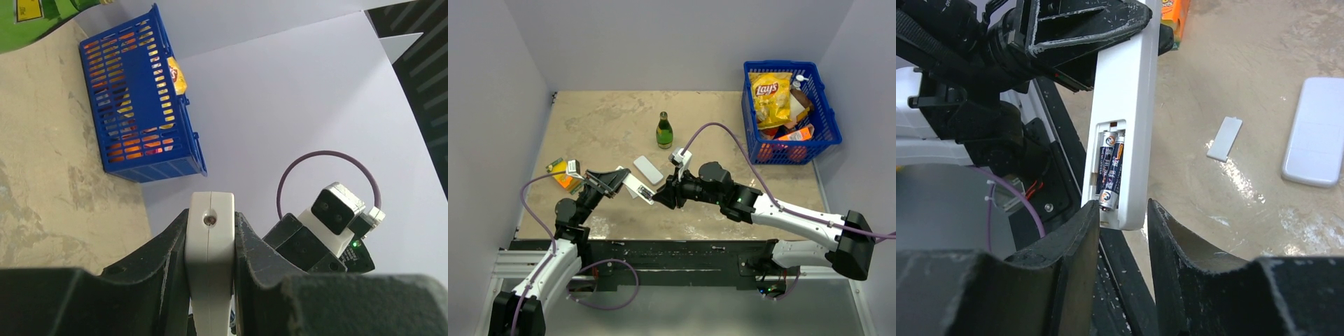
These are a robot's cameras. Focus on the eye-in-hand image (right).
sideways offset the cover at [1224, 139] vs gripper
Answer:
right 13.1 cm
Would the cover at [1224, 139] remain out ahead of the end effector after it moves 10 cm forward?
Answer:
yes
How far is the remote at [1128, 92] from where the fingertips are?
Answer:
6.4 cm
